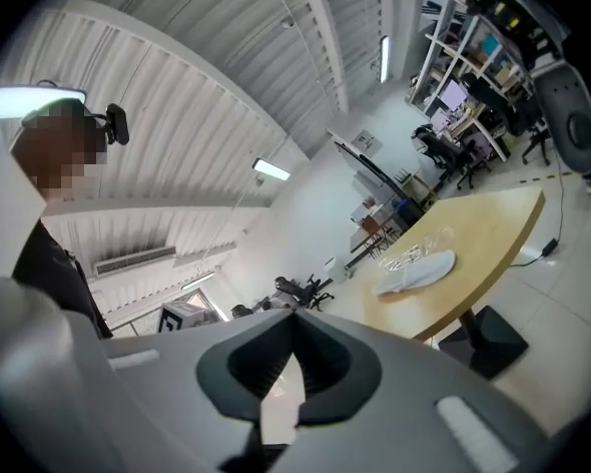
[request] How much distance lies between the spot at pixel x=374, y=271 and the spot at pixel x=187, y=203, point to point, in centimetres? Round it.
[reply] 257
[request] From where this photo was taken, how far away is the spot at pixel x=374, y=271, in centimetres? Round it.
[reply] 70
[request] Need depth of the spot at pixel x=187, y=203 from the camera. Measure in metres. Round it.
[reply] 2.05
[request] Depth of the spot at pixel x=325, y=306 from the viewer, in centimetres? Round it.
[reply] 290
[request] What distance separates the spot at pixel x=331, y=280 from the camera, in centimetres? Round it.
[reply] 383
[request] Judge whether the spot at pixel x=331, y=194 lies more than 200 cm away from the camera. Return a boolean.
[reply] True
